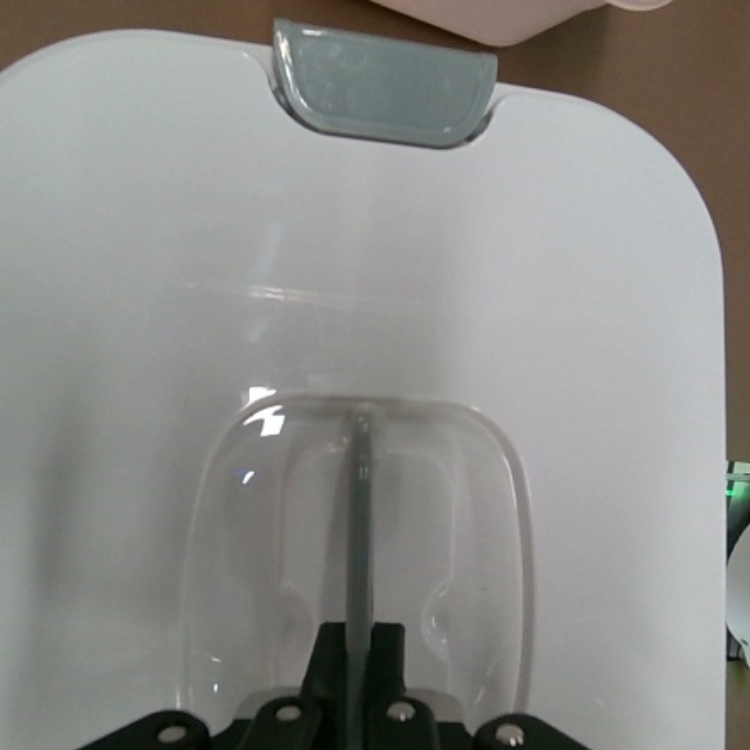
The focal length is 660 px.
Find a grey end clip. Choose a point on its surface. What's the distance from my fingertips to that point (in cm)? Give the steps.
Where the fingertips would meet: at (359, 663), depth ≈ 16.4 cm
Grey end clip: at (384, 87), depth ≈ 18.7 cm
Ahead = object depth - fingertip depth = 18.7 - 16.4 = 2.3 cm
Right of the fingertips ≈ 0.6 cm
Down from the fingertips ≈ -15.6 cm
Straight-line distance = √(ahead² + right² + down²) = √(2.3² + 0.6² + (-15.6)²) = 15.8 cm
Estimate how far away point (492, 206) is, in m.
0.203
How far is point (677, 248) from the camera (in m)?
0.207
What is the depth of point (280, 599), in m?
0.191
